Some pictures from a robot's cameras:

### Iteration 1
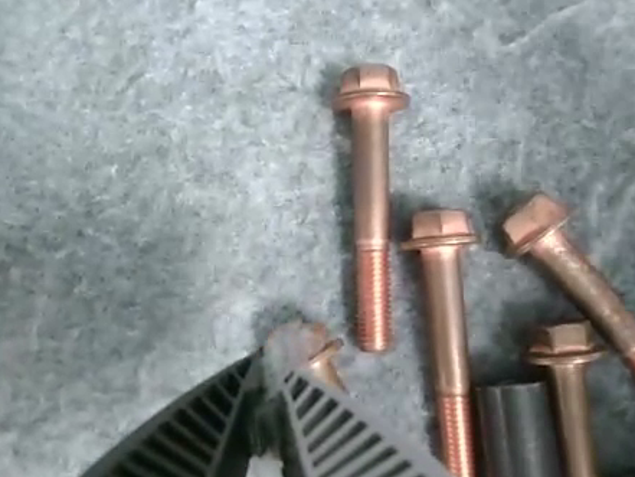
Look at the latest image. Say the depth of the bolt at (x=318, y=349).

About 6.5 in.


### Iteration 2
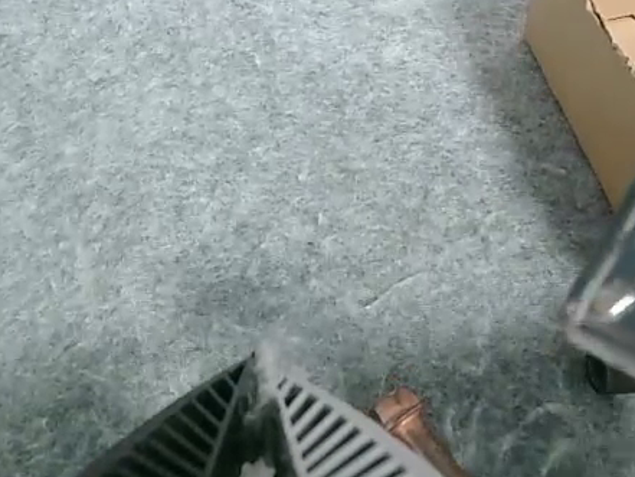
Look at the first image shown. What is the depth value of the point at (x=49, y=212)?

About 7.1 in.


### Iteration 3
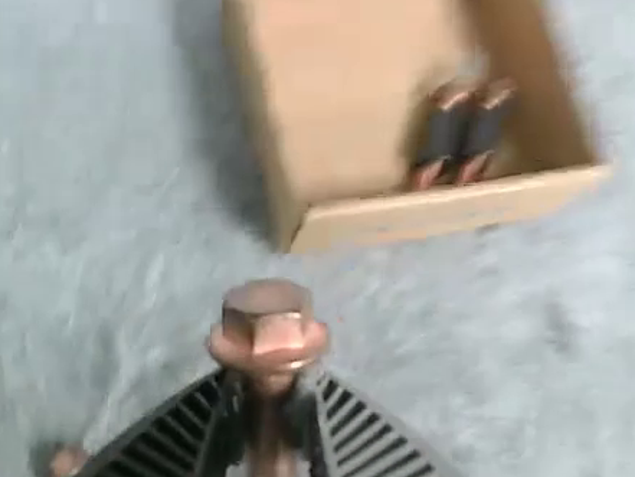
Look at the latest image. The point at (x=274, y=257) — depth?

About 11.9 in.


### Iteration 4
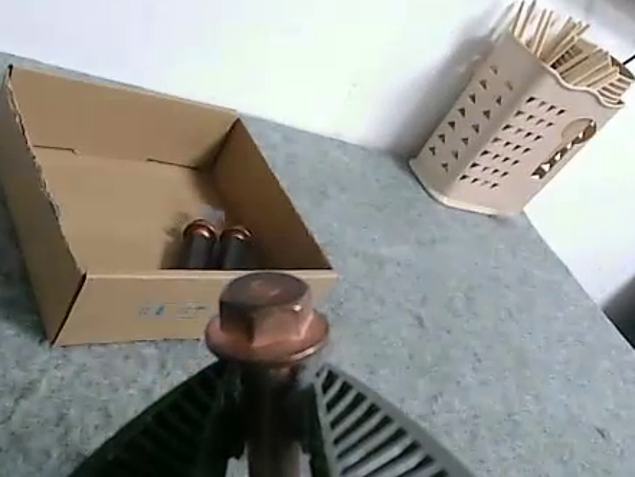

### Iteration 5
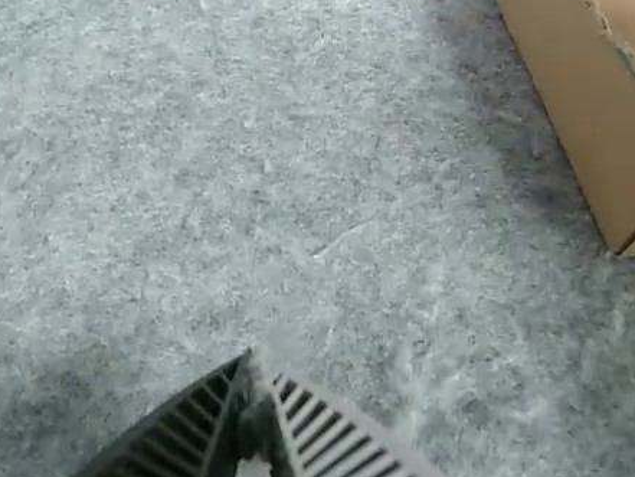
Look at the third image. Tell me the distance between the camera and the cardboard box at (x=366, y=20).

About 13.8 in.

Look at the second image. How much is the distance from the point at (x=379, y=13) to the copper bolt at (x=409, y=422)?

About 7.9 in.

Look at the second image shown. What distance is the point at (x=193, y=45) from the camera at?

About 12.0 in.

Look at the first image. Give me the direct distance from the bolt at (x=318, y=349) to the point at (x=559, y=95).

About 3.7 in.

